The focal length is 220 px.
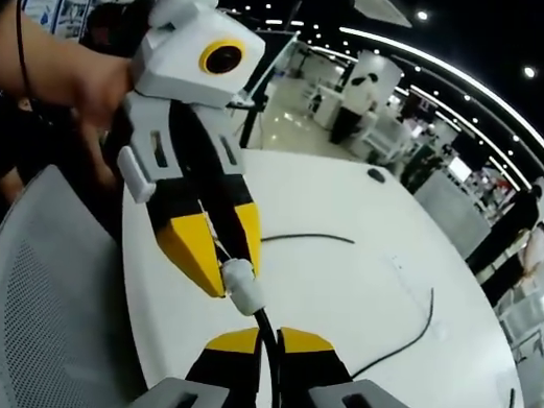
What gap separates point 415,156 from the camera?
2.33 m

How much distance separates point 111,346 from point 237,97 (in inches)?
24.92

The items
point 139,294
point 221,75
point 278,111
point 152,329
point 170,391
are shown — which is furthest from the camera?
point 278,111

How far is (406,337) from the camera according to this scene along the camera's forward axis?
1.109ft

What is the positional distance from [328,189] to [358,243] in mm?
211

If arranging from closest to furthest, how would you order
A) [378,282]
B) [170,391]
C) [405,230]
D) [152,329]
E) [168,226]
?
[170,391] → [168,226] → [152,329] → [378,282] → [405,230]

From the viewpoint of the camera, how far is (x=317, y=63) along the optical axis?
4.91 m

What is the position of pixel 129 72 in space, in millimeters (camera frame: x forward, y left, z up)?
(101, 88, 87)

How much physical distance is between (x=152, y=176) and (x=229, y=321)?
0.25 m

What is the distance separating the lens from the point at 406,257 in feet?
1.82

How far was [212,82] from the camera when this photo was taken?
4.77 inches

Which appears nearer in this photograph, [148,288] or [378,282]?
[148,288]

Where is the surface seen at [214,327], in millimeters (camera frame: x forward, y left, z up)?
(258, 77, -166)

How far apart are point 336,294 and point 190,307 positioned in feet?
0.85

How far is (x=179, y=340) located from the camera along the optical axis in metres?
0.23

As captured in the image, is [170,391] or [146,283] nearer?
[170,391]

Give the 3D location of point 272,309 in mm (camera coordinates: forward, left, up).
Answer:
(311, -1, -161)

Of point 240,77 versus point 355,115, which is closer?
point 240,77

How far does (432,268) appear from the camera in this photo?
56.9 cm

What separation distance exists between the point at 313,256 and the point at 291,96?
16.322ft

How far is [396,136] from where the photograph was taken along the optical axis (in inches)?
101.19

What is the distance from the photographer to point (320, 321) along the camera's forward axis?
319 millimetres

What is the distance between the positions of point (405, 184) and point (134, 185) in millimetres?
2839
